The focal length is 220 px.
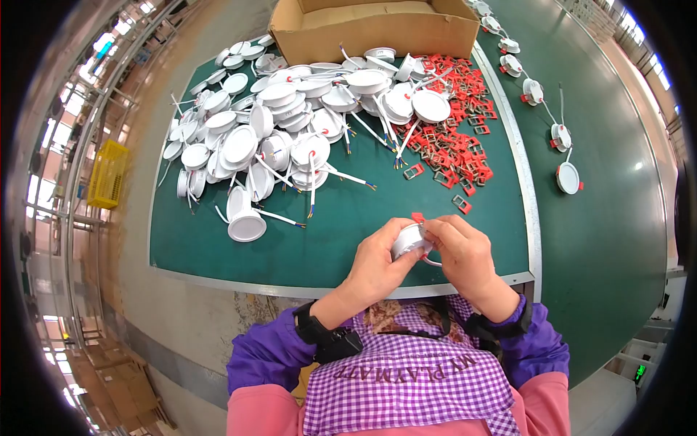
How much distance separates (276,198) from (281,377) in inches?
12.29

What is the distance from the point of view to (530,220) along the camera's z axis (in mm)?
336

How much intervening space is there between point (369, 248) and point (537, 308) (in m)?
0.266

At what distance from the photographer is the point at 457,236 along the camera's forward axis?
0.220 m

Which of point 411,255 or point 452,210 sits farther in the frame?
point 452,210

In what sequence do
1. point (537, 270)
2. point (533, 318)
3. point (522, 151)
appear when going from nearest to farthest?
point (533, 318) < point (537, 270) < point (522, 151)

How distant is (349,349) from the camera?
0.261 meters

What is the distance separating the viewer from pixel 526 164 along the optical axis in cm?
35.7

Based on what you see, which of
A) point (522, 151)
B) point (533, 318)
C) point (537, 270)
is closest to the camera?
point (533, 318)

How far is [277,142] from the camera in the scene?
1.164 feet

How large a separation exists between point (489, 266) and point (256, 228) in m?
0.370

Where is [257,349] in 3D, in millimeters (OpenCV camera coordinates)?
(-129, 181, 241)

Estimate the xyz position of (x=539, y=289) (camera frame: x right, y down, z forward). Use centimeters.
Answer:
(37.9, 15.4, 31.6)

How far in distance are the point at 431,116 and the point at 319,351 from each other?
421 millimetres

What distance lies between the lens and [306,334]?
0.818 ft

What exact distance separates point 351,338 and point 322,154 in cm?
28.8

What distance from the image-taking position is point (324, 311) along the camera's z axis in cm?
25.3

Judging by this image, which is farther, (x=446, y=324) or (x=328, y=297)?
(x=446, y=324)

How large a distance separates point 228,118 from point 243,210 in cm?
20.9

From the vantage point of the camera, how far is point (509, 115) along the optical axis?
381mm

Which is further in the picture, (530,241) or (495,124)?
(495,124)

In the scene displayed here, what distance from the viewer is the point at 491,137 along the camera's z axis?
375 millimetres

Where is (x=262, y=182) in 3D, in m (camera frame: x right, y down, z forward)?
(-0.165, -0.059, 0.377)
